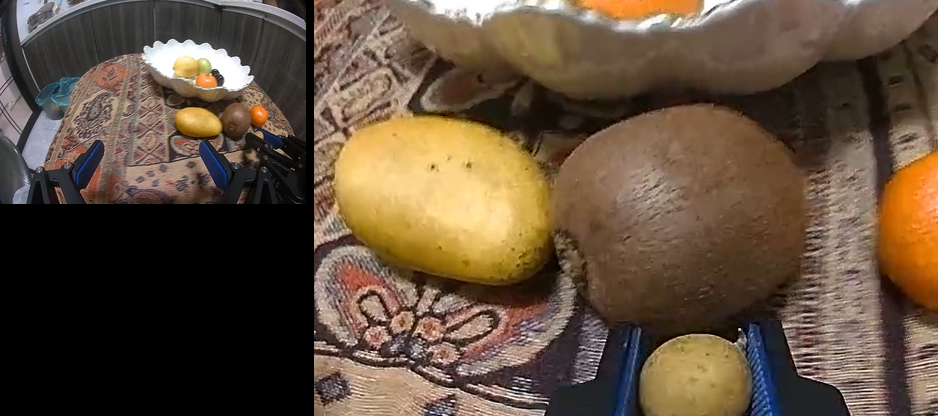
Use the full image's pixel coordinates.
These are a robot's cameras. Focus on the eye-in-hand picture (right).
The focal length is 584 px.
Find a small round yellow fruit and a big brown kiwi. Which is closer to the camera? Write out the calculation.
Small round yellow fruit: pixel (694, 386), depth ≈ 10.2 cm
Big brown kiwi: pixel (683, 217), depth ≈ 12.3 cm
Depths: 10.2 < 12.3
Answer: small round yellow fruit
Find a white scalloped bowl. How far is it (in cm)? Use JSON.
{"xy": [874, 8], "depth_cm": 15.9}
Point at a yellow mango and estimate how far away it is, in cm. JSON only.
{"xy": [445, 198], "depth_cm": 14.4}
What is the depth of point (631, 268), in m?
0.123
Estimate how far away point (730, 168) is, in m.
0.129
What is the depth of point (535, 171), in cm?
16.0
